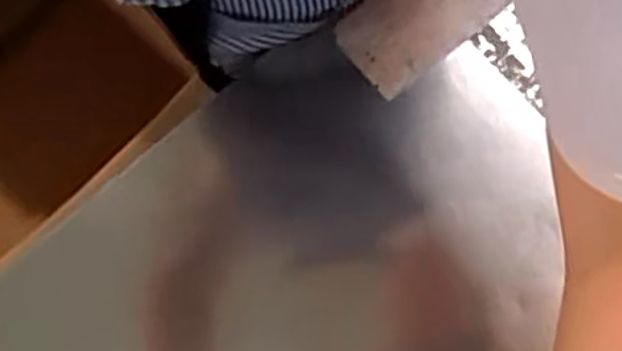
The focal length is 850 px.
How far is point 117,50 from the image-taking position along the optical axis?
37.96 inches

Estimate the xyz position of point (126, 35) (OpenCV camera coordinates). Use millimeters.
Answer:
(-199, -154, 972)

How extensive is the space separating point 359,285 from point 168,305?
7.59 inches

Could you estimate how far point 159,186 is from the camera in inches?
31.85

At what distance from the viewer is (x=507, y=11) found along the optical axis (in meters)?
0.604

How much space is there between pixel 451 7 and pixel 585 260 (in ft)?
1.034

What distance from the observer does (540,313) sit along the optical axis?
541 millimetres

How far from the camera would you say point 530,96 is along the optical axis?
57.8cm

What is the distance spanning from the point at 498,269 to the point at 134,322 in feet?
1.175

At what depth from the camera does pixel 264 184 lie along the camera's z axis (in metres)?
0.856

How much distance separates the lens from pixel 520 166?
568mm

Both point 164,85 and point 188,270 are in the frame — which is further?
point 164,85

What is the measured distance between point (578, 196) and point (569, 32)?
84 mm

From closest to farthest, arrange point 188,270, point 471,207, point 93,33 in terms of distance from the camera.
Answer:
point 471,207
point 188,270
point 93,33

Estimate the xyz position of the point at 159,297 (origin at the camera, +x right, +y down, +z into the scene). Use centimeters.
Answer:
(-13.3, 10.9, 78.6)

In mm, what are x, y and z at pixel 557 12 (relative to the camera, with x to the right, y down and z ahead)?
(88, -58, 294)

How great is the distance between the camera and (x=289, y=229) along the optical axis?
861 millimetres

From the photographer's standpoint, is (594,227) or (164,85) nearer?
(594,227)

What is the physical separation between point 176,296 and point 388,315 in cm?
21.6

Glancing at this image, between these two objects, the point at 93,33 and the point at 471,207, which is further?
the point at 93,33

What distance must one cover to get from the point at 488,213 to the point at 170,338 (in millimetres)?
343

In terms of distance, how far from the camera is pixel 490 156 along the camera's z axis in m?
0.577

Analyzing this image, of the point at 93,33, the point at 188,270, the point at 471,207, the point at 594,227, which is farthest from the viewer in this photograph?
the point at 93,33
